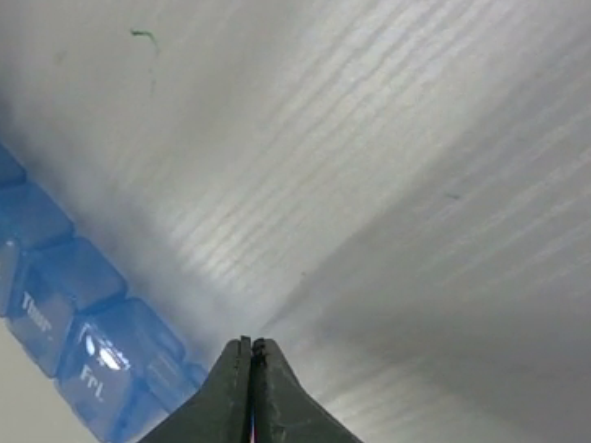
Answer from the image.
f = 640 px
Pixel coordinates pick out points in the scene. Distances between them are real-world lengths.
pixel [10, 106]–pixel [51, 377] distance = 9.1 cm
farther item, pixel [336, 425] vs pixel [51, 377] = pixel [51, 377]
depth at pixel [310, 417] = 9.4 cm
estimated depth of pixel [189, 28] = 15.5 cm
measured depth of pixel [46, 370] = 20.2 cm
front-most of pixel [10, 106], pixel [512, 212] = pixel [512, 212]
